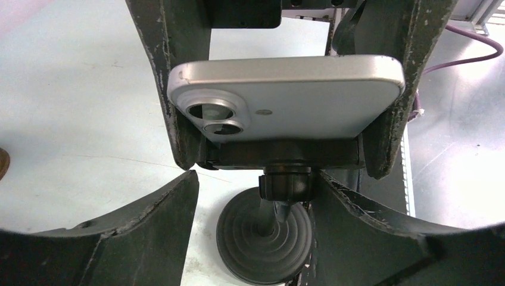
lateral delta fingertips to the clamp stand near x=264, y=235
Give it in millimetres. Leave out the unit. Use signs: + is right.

14

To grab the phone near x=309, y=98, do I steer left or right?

right

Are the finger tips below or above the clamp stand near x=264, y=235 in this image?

above

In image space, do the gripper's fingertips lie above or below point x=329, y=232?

above

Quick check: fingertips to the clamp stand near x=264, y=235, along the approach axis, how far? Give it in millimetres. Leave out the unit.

26

